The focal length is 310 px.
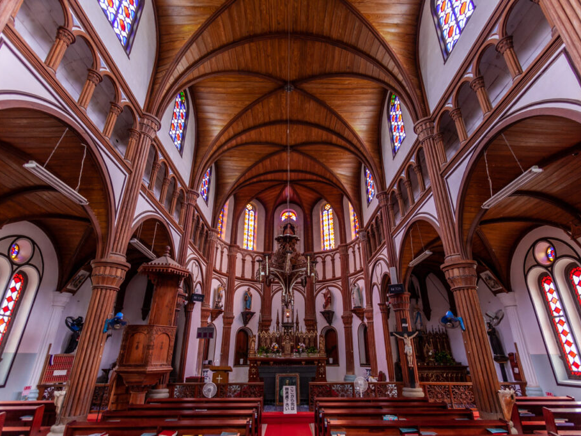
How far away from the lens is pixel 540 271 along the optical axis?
1174 centimetres

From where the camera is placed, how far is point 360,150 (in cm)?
1590

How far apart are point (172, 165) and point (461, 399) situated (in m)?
13.2

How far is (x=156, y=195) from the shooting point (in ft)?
39.6

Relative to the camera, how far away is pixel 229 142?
53.8 feet

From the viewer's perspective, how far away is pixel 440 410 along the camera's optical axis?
20.1 ft

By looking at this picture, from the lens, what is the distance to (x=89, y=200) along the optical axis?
8729 millimetres

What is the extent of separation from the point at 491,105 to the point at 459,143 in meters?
1.83

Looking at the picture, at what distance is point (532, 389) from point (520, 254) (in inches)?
197

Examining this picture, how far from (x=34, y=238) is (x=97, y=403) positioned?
6687 mm

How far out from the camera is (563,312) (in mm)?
10956

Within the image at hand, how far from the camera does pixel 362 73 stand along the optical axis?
12756 millimetres

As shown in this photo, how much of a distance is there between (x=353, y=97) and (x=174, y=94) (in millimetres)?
8079

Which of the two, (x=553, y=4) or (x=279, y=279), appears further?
(x=279, y=279)

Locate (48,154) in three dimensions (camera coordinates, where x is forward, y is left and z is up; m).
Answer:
(7.77, 6.00, 1.58)

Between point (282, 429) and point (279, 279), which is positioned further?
point (279, 279)

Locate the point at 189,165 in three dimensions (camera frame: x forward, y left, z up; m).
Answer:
(14.88, 4.83, 2.50)

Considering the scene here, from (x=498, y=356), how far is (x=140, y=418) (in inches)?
512

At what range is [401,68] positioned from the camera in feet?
35.1

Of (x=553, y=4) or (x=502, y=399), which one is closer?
(x=553, y=4)

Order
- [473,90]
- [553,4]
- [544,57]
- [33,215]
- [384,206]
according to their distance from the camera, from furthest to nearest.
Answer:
[384,206] → [33,215] → [473,90] → [544,57] → [553,4]

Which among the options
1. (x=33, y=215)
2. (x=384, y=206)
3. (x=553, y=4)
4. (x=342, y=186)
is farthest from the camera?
(x=342, y=186)

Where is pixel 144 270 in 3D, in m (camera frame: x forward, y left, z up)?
(8.86, 4.15, -1.49)
